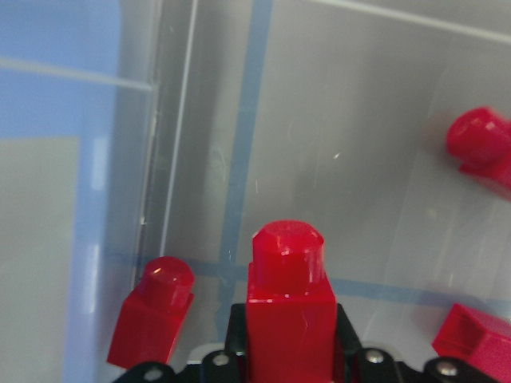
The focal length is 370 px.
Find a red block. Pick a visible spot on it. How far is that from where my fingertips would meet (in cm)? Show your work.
Where the fingertips would meet: at (286, 325), depth ~ 16.0 cm
Red block: at (291, 306), depth ~ 13.3 cm
Forward = object depth - fingertip depth = 13.3 - 16.0 = -2.7 cm
Right of the fingertips ~ 0.0 cm
Down from the fingertips ~ -1.7 cm
Straight-line distance = sqrt(forward**2 + right**2 + down**2) = sqrt((-2.7)**2 + 0.0**2 + (-1.7)**2) = 3.2 cm
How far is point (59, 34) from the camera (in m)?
0.162
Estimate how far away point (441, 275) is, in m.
0.217
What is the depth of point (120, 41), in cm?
16.1
